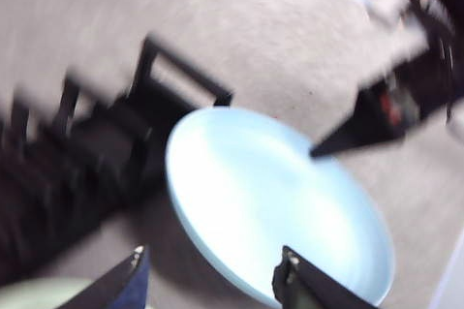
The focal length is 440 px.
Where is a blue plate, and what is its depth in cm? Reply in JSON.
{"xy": [275, 202], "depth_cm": 40.8}
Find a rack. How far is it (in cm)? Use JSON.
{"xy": [82, 154], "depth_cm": 34.1}
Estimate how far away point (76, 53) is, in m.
0.55
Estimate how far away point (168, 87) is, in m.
0.48
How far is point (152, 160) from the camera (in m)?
0.41
